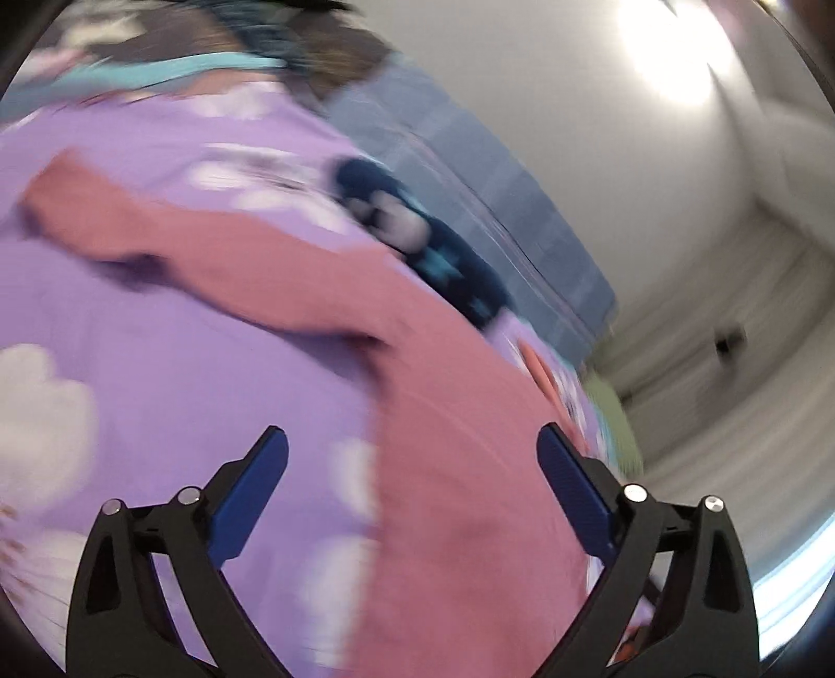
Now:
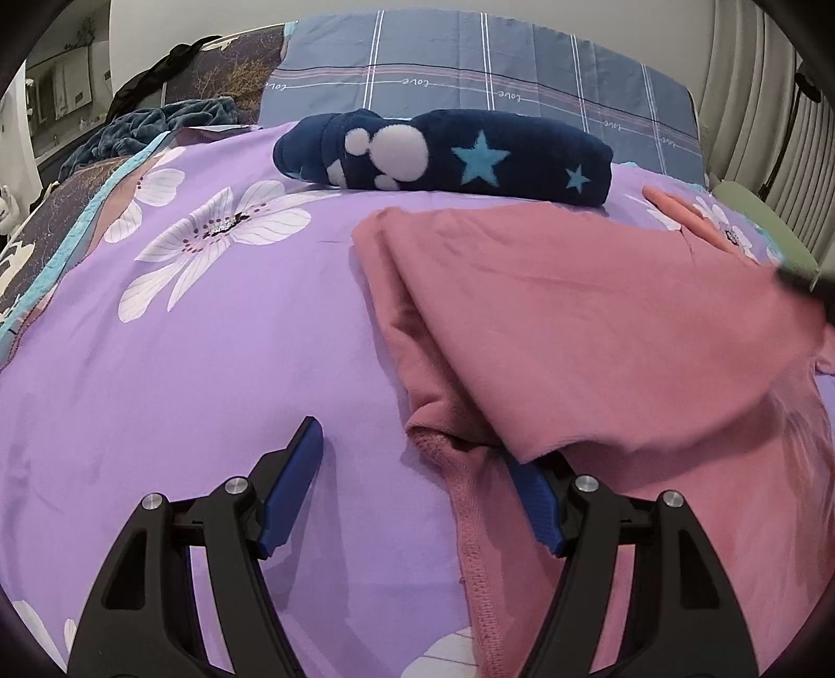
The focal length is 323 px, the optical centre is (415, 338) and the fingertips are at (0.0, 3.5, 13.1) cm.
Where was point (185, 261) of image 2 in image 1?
[245, 181]
